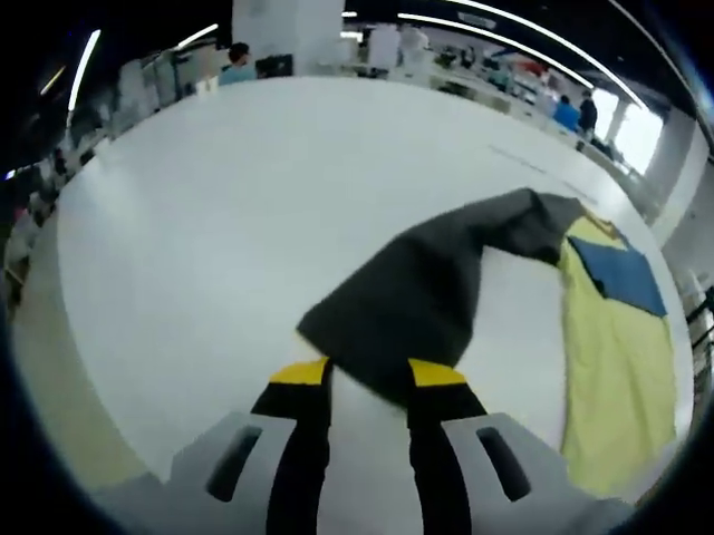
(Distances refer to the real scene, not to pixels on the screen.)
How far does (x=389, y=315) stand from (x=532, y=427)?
0.411 ft

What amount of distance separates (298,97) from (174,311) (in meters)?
0.641

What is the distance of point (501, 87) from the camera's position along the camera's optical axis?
3.553 meters

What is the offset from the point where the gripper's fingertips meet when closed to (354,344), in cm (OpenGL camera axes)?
(-0.4, 0.4, -0.3)

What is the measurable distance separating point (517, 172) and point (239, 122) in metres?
0.553

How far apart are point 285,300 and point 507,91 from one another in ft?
20.071

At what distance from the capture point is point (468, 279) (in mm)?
149

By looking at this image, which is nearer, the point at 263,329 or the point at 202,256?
the point at 263,329

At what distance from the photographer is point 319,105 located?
0.457m

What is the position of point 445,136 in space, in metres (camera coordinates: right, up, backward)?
(0.142, 0.226, -0.365)

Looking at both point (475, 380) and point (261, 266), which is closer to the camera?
point (475, 380)

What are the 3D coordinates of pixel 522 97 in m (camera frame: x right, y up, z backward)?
(3.600, 3.812, -3.549)

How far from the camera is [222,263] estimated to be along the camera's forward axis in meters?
0.161

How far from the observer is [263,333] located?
0.429ft

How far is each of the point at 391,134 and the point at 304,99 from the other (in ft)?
1.140

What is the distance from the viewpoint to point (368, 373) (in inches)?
4.62

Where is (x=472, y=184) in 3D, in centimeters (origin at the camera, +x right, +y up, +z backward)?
(13.0, 9.6, -26.0)

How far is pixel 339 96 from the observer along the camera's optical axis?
529mm

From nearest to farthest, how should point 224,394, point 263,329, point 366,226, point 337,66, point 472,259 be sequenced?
point 224,394
point 263,329
point 472,259
point 366,226
point 337,66

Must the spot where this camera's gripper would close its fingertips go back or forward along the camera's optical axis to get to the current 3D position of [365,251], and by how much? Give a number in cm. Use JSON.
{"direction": "forward", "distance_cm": 5.3}

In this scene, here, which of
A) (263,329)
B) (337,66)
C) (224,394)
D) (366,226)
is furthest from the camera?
(337,66)

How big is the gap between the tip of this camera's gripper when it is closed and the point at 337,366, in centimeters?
1.5

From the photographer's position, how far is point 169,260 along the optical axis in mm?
158

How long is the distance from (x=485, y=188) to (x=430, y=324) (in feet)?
0.680

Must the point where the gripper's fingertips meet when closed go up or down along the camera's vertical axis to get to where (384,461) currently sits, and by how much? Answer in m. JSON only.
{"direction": "down", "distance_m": 0.051}

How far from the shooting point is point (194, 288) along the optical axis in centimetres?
14.5

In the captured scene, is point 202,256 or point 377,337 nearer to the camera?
point 377,337
